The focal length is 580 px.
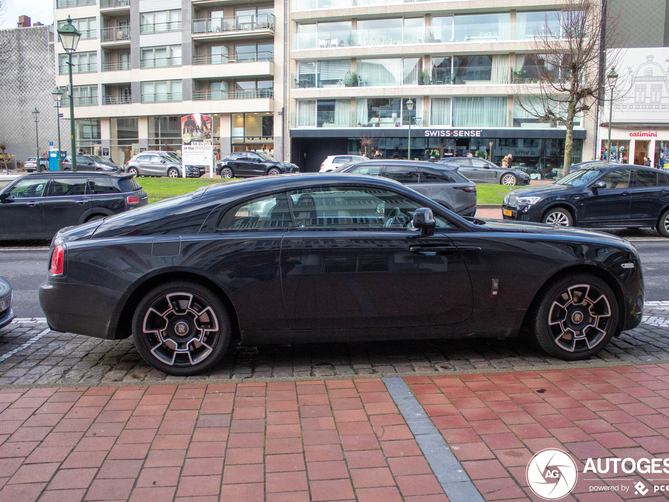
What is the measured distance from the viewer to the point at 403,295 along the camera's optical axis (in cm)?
437

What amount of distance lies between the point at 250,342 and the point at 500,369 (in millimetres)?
1923

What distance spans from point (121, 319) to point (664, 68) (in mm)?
45823

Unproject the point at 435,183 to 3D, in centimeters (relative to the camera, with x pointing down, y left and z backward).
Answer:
(-150, -223, -1282)

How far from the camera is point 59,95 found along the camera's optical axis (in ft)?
118

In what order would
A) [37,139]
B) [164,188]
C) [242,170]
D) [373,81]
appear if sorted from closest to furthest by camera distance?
[164,188] < [242,170] < [373,81] < [37,139]

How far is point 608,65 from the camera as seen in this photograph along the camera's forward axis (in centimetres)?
3707

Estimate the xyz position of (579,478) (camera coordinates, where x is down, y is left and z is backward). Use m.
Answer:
(1.14, -1.23, -2.91)

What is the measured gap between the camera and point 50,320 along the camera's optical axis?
4.47 m

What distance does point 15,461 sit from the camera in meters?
3.12

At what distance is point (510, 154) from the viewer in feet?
132

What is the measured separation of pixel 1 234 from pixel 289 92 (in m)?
35.8

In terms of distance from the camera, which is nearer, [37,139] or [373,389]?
[373,389]

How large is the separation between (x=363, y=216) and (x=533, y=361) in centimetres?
180

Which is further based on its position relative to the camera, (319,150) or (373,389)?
(319,150)

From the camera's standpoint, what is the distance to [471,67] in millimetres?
41107

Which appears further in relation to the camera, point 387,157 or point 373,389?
point 387,157

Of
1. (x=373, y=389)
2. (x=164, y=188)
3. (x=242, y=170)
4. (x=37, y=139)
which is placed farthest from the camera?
(x=37, y=139)

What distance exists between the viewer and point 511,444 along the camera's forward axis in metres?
3.26

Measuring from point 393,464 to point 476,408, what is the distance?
36.1 inches

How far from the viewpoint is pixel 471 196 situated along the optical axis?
1299 centimetres

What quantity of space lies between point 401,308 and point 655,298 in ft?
14.2

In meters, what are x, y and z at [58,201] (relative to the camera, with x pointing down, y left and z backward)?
(-1.00, 5.58, -11.81)
